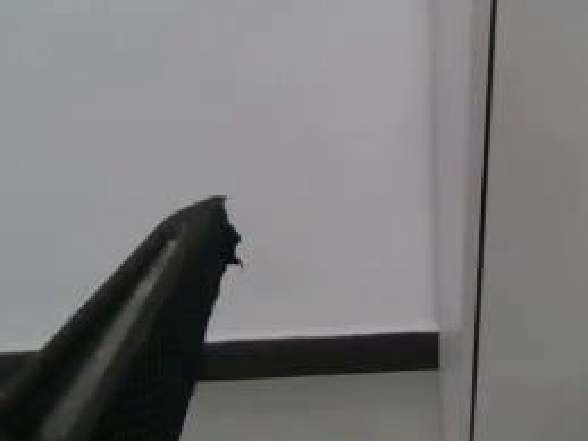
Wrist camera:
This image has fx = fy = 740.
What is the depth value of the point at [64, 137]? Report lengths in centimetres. That's 66.4 cm.
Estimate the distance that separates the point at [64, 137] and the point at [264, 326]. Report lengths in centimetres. They're about 27.1 cm apart.
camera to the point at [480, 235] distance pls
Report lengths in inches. Roughly 15.3 in from the viewpoint.
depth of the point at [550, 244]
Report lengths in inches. It's 15.2 in away.
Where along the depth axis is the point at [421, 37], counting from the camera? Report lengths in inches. It's 22.4 in away.
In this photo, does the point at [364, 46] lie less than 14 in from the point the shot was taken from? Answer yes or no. No
